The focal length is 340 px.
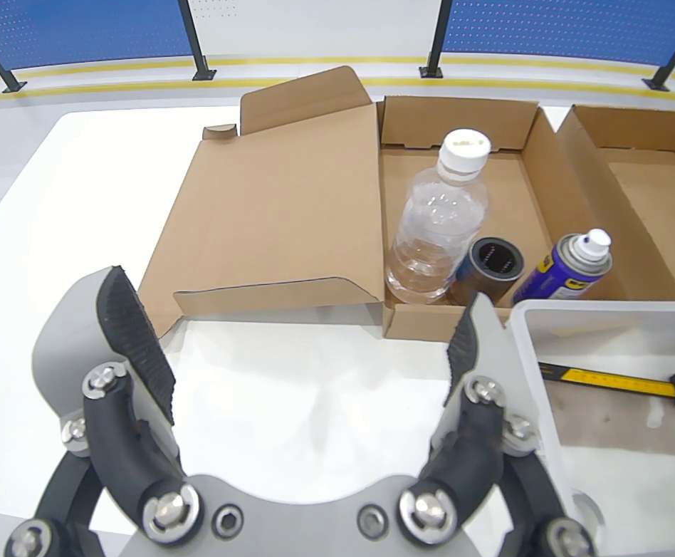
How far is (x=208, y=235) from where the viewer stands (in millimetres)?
402

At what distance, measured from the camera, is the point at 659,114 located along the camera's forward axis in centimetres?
47.2

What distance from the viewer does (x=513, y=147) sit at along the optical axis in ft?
1.627

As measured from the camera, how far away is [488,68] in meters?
2.200

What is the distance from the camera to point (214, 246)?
38.9 centimetres

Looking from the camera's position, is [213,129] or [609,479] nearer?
[609,479]

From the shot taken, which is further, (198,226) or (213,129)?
(213,129)

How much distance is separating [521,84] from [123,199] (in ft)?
7.986

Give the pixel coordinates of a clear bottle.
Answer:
(438, 216)

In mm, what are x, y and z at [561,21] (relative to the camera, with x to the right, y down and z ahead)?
(1296, -1478, 1953)

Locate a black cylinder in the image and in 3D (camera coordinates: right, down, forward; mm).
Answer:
(495, 262), at (153, -15, 338)

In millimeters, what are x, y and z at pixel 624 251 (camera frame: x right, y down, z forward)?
(314, -30, 381)

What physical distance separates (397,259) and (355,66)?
228.0 centimetres

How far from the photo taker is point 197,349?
0.340 m

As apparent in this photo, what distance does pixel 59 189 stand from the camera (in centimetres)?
46.2

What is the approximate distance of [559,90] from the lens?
2.099 m

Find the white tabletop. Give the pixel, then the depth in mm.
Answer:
(23, 303), 363 mm

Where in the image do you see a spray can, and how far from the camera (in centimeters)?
[567,268], 29.4 centimeters

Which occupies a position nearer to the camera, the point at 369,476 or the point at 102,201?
the point at 369,476

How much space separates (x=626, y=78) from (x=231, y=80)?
2549 millimetres

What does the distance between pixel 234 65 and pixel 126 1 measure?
2.303ft

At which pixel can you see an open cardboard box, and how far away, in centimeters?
(280, 216), 38.8 centimeters
